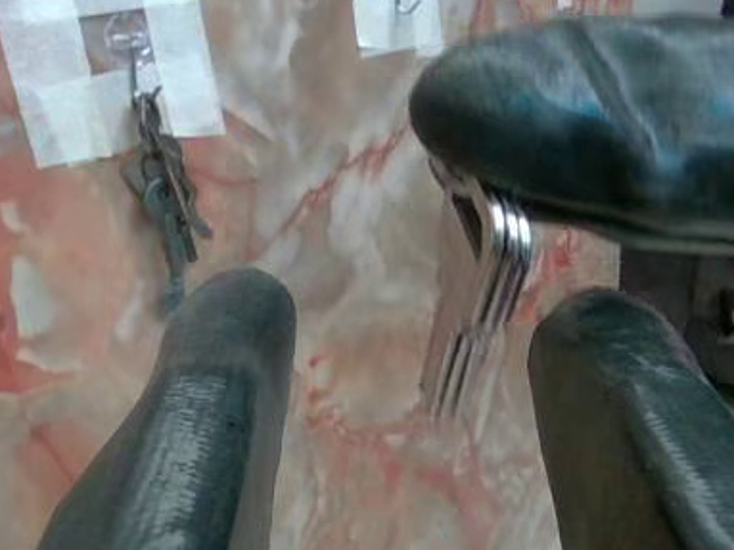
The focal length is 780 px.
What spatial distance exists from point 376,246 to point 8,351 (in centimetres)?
25.4

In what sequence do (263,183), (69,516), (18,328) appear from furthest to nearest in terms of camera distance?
(263,183) > (18,328) > (69,516)

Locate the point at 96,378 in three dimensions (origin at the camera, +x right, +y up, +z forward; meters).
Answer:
(-0.122, -0.046, 0.349)

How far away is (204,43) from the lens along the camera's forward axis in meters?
0.363

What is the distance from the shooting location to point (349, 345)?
0.505 m

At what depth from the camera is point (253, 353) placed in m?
0.085

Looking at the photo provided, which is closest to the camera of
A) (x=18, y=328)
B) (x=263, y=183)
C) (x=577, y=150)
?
(x=577, y=150)

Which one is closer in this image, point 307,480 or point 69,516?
point 69,516

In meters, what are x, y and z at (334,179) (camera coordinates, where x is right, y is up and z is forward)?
(-0.020, 0.057, 0.464)

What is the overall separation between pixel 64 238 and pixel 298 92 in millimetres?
157

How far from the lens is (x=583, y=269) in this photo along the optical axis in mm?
837

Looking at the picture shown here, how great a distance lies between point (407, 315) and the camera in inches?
21.93

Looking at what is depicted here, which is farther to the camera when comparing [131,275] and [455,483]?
[455,483]

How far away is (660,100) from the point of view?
3.76 inches

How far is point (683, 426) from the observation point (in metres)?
0.070

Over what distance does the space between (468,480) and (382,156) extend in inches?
13.33

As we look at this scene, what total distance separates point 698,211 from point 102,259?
28.7 cm

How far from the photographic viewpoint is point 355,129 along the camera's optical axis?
1.545ft

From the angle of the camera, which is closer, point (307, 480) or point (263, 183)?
point (263, 183)

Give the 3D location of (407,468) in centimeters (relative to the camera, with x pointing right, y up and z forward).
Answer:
(3.0, -14.8, 60.1)

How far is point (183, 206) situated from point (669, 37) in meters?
0.279

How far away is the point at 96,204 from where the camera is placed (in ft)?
1.090

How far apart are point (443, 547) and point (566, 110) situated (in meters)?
0.647
